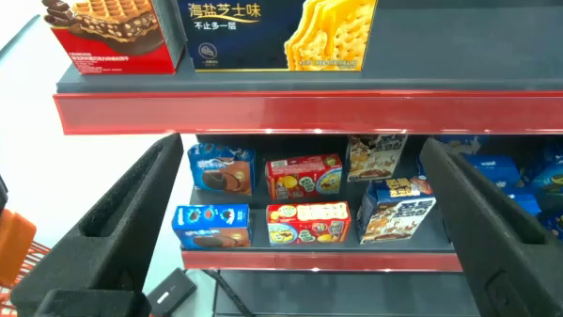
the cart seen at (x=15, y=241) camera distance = 360 mm.
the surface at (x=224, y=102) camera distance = 282 mm.
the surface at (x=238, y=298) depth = 895 mm.
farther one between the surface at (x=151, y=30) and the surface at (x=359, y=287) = The surface at (x=359, y=287).
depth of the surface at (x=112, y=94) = 287 mm.
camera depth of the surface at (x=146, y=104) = 289 mm.
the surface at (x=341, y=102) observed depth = 280 mm.
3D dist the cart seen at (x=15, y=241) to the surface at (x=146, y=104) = 251 mm.
